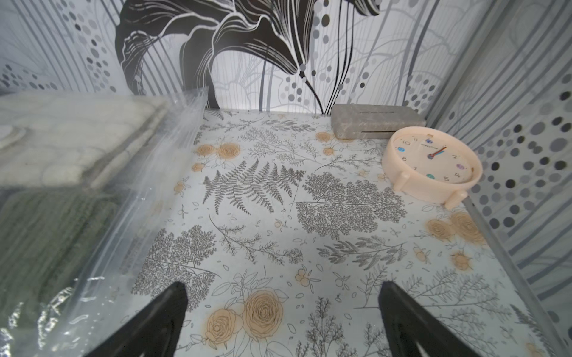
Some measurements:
In camera coordinates, pixel x=48, y=151 has a depth of 27.0 centimeters.
Between pixel x=288, y=62 and pixel x=277, y=325, the one closer to the camera is pixel x=277, y=325.
Measured from the camera, pixel x=432, y=167 is 29.0 centimeters away.
Pixel x=309, y=37 lies at roughly 36.5 centimeters from the camera.
From the viewpoint of this photo, pixel x=355, y=254 is 23.6 centimeters away.
